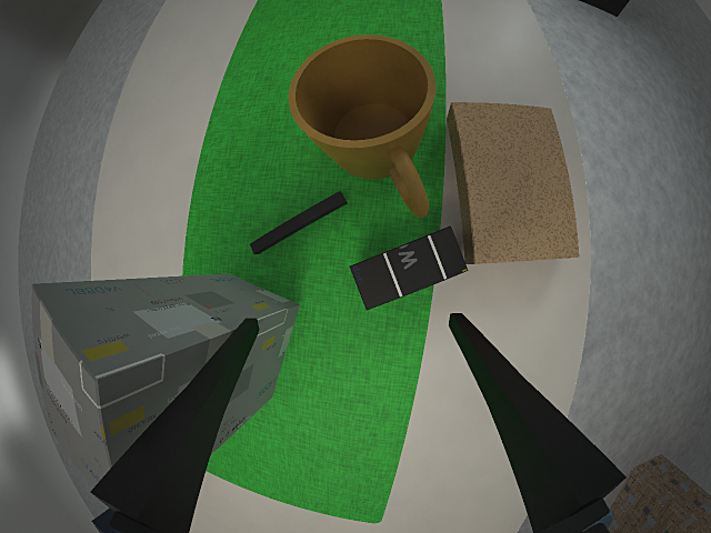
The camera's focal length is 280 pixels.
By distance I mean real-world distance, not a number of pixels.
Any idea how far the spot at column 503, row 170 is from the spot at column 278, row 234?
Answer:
184 millimetres.
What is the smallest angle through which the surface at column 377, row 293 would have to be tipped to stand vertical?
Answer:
90°.
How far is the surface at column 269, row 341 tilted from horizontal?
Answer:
90°.
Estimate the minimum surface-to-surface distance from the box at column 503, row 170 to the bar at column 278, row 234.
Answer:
91 millimetres.
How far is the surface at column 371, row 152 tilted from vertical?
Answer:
3°.
